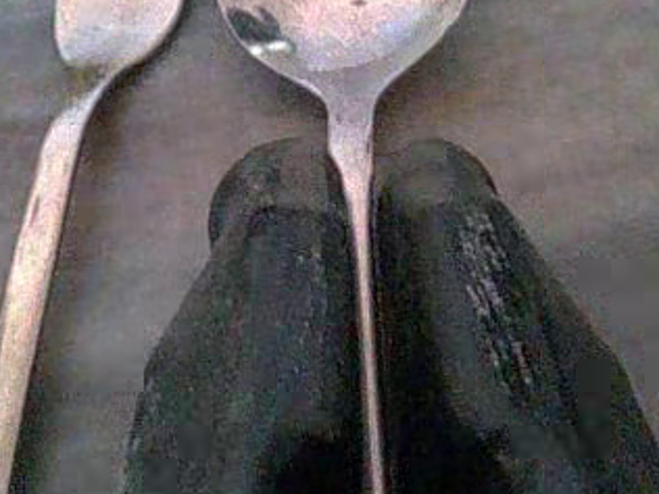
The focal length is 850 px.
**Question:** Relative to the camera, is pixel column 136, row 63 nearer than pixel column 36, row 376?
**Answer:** no

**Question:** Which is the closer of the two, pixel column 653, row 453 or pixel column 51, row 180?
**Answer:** pixel column 653, row 453

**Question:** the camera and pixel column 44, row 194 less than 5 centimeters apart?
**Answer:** no

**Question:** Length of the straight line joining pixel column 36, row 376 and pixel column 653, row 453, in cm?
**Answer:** 6

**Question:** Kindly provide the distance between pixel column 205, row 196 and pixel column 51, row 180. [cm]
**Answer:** 2

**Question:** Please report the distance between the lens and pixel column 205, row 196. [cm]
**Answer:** 10

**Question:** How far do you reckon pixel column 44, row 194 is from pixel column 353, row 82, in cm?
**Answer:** 4

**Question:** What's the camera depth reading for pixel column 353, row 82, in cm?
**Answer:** 11

